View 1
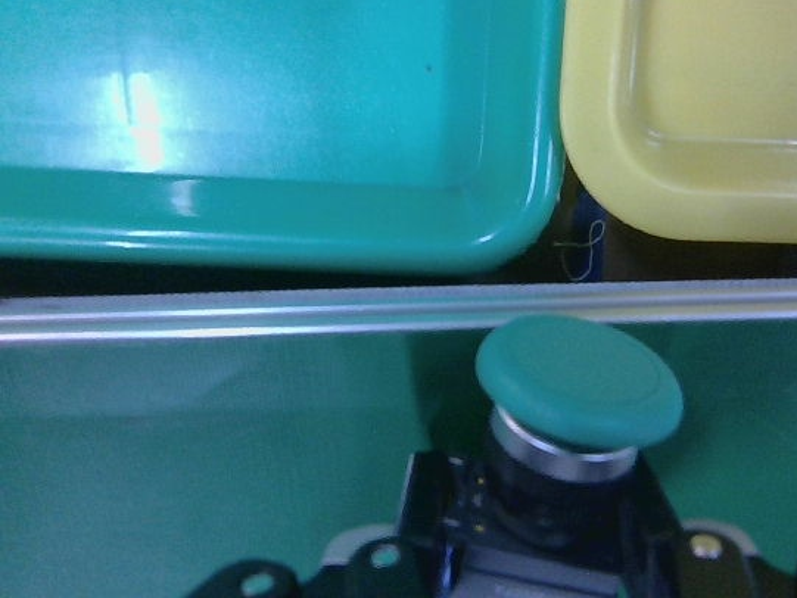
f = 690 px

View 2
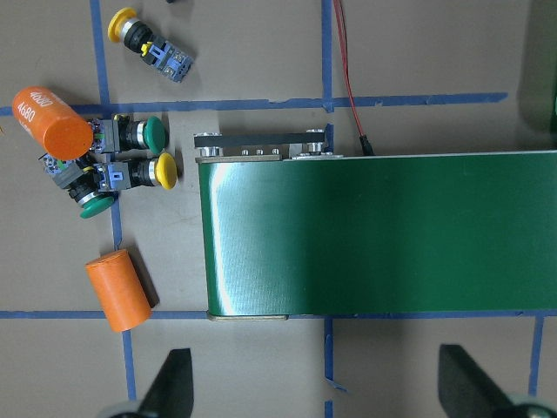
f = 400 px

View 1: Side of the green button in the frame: right.
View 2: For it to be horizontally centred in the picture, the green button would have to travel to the right.
